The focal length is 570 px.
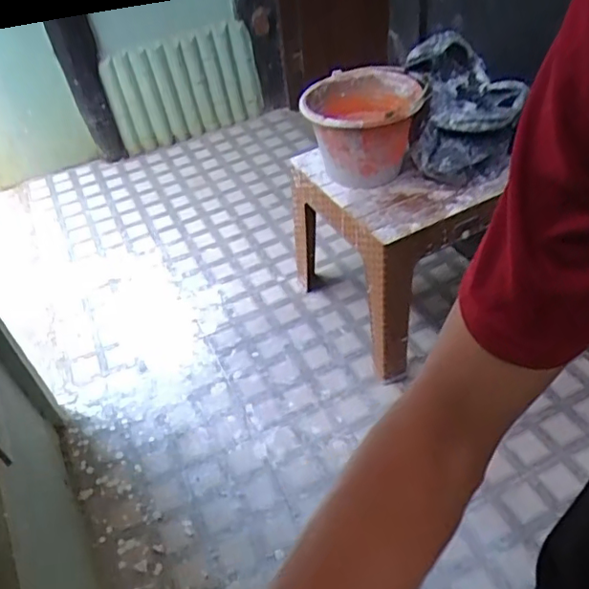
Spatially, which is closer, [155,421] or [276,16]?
[155,421]

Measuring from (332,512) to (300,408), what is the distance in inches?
44.96

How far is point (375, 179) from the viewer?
129.2 cm

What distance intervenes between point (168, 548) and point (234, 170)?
1359 millimetres

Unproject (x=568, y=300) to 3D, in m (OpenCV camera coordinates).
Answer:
(0.125, 0.003, 0.261)

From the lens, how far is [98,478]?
132.1 centimetres

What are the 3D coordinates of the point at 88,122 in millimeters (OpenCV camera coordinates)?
(-639, -533, 1768)

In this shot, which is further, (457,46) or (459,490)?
(457,46)

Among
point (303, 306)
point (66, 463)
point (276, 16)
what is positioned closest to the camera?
point (66, 463)

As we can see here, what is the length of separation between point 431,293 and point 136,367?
87.0 centimetres

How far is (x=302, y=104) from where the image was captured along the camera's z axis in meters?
1.18

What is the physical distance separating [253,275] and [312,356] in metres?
0.36

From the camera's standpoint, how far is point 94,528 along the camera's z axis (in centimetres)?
123.9

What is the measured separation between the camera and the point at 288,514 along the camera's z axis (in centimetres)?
123.2

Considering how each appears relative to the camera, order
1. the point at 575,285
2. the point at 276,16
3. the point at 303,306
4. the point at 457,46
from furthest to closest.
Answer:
the point at 276,16 > the point at 303,306 > the point at 457,46 > the point at 575,285

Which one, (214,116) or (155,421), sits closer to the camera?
(155,421)

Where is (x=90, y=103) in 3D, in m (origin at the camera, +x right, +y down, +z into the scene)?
(-0.630, -0.589, 1.759)

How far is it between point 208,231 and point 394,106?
84.4cm

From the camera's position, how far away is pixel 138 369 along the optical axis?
1522mm

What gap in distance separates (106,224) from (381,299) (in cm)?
107.1

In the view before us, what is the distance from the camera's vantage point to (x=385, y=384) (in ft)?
4.81

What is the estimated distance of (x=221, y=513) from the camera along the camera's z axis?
1.26 meters

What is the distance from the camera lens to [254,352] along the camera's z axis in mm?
1556
